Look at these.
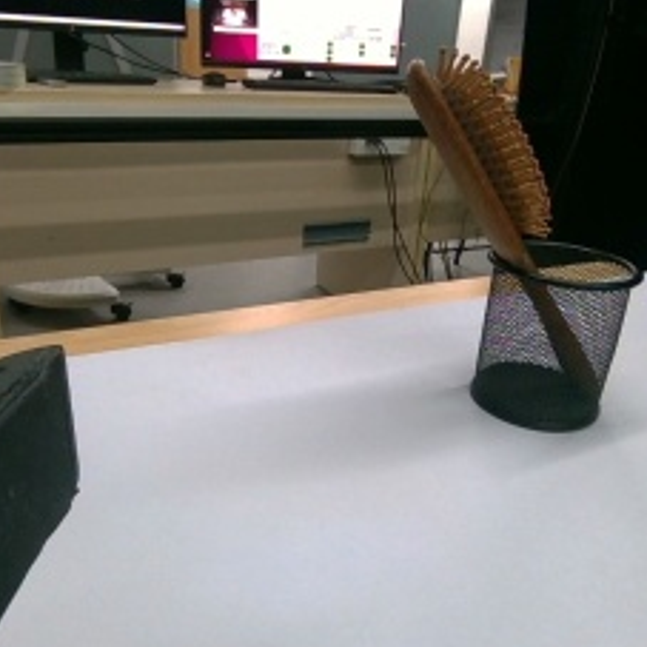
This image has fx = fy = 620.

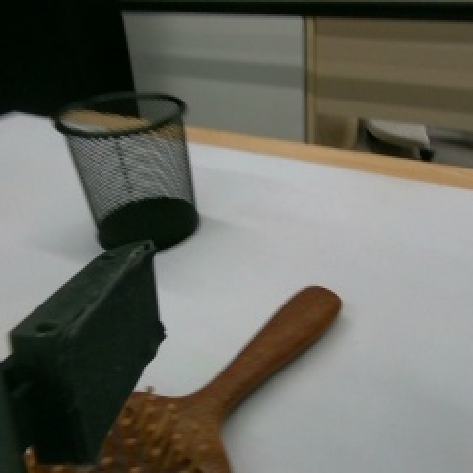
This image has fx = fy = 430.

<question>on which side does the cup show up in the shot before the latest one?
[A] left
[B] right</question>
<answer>B</answer>
